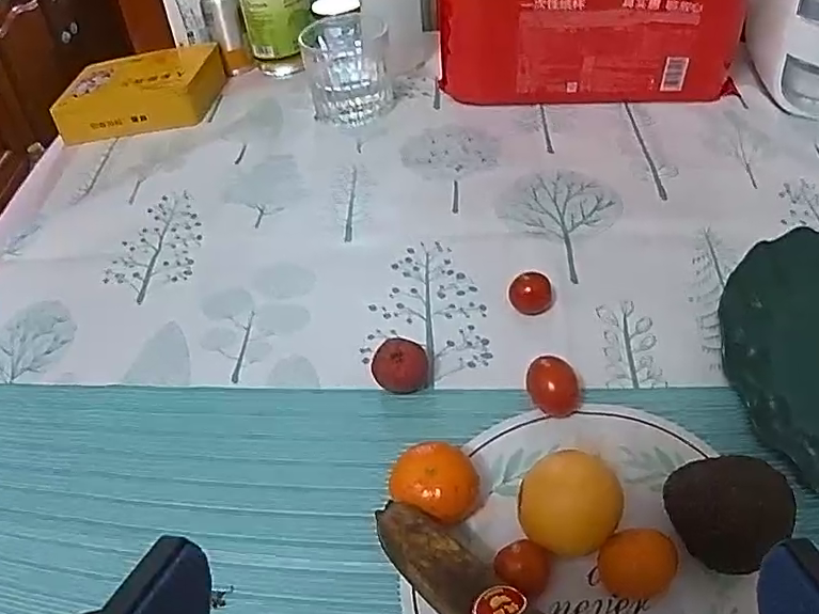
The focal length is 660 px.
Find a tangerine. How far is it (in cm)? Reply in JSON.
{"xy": [436, 479], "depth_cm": 32.7}
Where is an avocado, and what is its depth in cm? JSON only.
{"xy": [729, 514], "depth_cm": 29.7}
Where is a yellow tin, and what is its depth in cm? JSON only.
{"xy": [140, 93], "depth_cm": 56.3}
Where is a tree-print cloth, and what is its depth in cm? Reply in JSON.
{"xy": [268, 234], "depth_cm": 48.7}
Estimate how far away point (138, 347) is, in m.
0.423
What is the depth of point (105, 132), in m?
0.591
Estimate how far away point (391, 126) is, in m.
0.572
